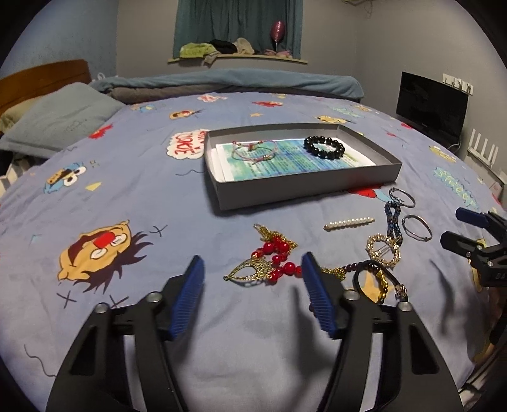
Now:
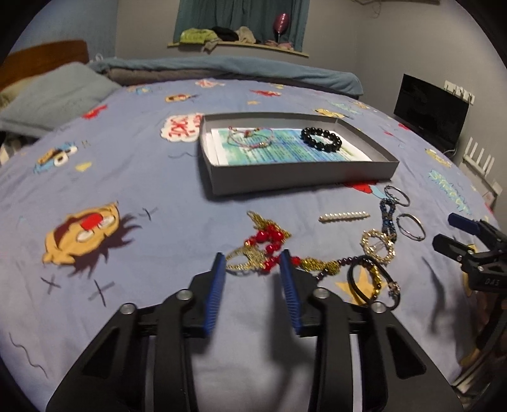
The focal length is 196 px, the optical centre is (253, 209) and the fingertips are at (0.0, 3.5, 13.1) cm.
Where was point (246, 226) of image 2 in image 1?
[253, 239]
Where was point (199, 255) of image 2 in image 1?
[208, 268]
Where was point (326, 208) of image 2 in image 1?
[331, 216]
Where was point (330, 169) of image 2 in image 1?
[333, 176]
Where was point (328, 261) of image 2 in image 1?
[333, 268]
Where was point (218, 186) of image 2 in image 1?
[224, 201]
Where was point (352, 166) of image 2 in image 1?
[355, 172]
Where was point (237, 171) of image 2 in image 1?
[242, 185]
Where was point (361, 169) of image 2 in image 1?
[364, 174]
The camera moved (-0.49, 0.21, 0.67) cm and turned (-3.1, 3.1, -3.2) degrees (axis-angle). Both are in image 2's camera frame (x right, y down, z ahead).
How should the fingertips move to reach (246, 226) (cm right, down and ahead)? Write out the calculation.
In image 1: (253, 239)
Lens distortion: small
Without the rotation = (253, 239) rotated by (3.1, -3.1, 3.2) degrees = (241, 228)
Shift in x = 241 - 246 = -5 px, too small to triangulate
Estimated depth ≈ 17.5 cm
Right of the camera = (x - centre x) * depth / focal length = (246 - 253) * 17.5 / 196 = -0.6 cm
Down from the camera = (y - centre y) * depth / focal length = (226 - 209) * 17.5 / 196 = 1.5 cm
From the fingertips = (right, down, depth) - fingertips = (-0.6, 1.5, 17.5) - (0.0, 3.5, 13.1) = (-0.6, -2.0, 4.4) cm
Between the fingers? no
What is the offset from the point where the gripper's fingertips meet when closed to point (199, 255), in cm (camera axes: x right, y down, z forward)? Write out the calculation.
In image 1: (208, 268)
Lens distortion: small
Without the rotation = (208, 268) rotated by (3.1, -3.1, 3.2) degrees = (194, 254)
Shift in x = 194 - 199 = -5 px, too small to triangulate
Estimated depth ≈ 14.3 cm
Right of the camera ≈ -4.1 cm
Down from the camera ≈ 3.5 cm
From the fingertips = (right, down, depth) - fingertips = (-4.1, 3.5, 14.3) - (0.0, 3.5, 13.1) = (-4.1, 0.0, 1.2) cm
Between the fingers? maybe
